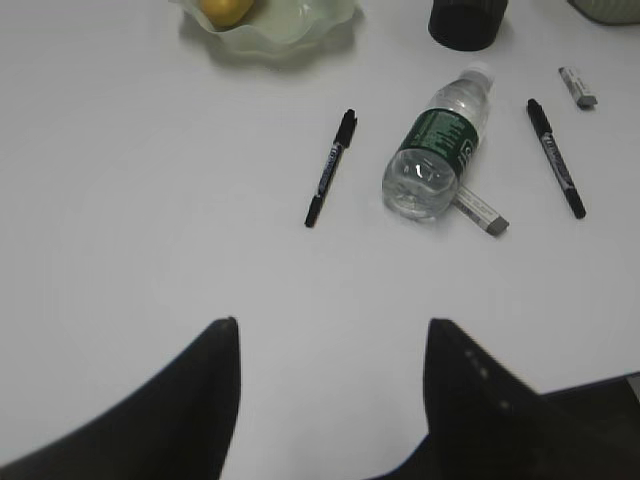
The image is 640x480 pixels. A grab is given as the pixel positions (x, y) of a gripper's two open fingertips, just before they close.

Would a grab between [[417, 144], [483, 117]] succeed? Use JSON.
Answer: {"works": false, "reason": "too_narrow"}

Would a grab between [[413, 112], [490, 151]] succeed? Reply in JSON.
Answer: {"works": true}

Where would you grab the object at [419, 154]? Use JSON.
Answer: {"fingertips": [[411, 115], [491, 148]]}

